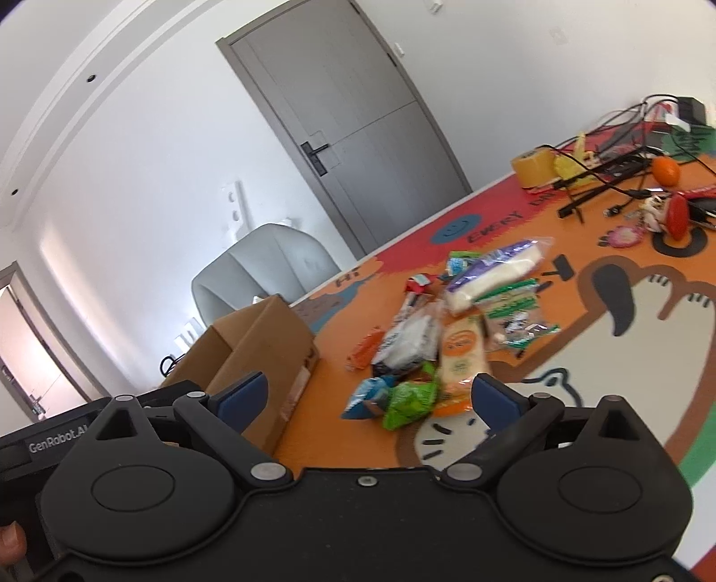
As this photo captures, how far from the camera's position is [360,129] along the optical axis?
1867mm

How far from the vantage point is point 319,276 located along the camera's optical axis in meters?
1.113

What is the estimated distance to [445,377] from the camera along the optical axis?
0.241 m

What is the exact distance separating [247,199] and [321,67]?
95.9 cm

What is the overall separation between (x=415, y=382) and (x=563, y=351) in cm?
11.9

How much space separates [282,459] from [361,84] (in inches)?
81.11

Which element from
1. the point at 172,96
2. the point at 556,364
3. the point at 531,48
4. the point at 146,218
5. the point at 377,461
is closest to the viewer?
the point at 556,364

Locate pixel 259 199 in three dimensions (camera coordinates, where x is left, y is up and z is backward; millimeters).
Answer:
(672, 593, -1948)

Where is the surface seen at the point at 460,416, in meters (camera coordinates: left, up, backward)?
(-0.070, -0.091, -0.234)

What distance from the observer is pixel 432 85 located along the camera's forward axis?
1539 millimetres

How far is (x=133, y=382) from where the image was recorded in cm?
233.1

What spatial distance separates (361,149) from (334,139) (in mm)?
180

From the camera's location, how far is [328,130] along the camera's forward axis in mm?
1849

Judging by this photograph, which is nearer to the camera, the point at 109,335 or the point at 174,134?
the point at 174,134

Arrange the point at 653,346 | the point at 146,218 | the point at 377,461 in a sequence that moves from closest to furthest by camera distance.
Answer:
the point at 653,346 < the point at 377,461 < the point at 146,218

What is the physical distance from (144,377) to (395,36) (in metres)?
3.105

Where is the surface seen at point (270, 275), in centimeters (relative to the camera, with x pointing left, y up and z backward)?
(32.7, 6.8, -110.1)

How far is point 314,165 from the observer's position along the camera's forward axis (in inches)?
75.52

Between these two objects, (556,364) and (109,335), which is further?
(109,335)

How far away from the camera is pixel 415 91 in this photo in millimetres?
1783

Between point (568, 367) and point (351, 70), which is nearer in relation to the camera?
point (568, 367)

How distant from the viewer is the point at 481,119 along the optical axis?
1.333m

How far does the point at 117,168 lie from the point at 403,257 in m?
2.273
